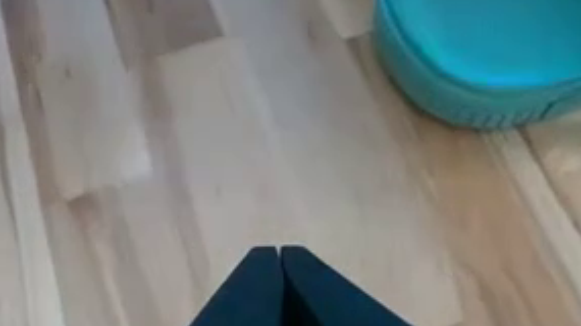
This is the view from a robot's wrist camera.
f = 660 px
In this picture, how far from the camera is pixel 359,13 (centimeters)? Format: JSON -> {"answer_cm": 27.7}
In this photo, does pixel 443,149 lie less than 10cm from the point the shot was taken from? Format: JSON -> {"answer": false}
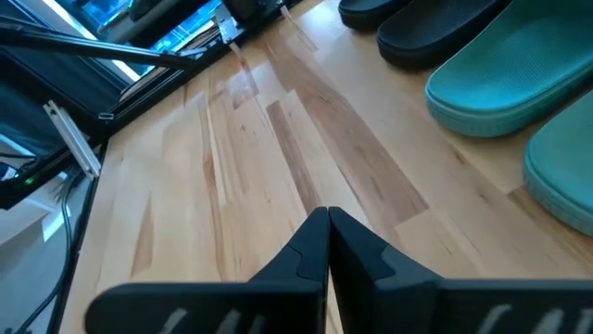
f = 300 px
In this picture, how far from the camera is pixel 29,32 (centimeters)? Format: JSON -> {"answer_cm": 44.4}
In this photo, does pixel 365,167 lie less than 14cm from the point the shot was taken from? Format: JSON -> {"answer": false}
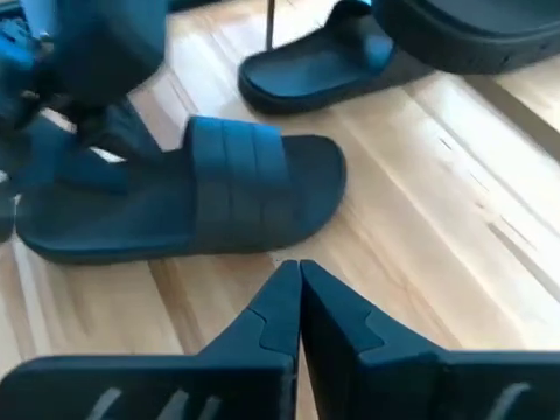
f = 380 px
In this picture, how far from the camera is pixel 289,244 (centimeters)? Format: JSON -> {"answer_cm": 29.6}
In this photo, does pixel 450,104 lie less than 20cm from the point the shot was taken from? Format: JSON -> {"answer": false}
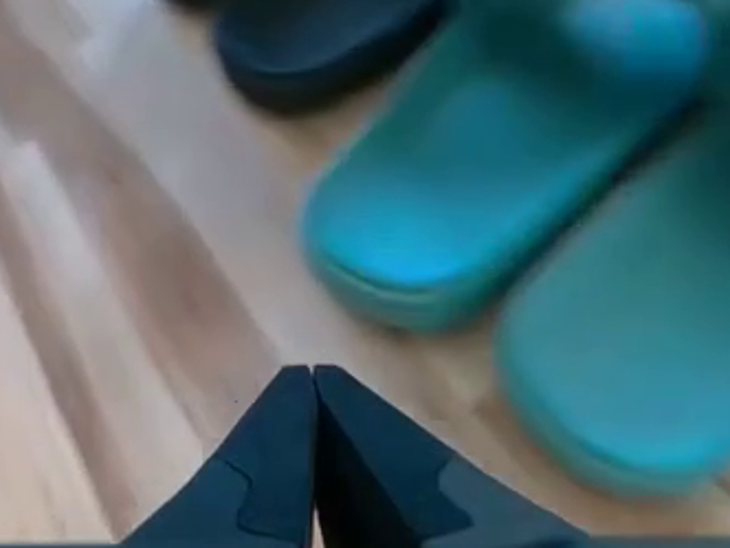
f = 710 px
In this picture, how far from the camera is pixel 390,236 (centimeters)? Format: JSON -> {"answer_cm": 25.4}
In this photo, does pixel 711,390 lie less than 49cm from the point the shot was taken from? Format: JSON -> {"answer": true}
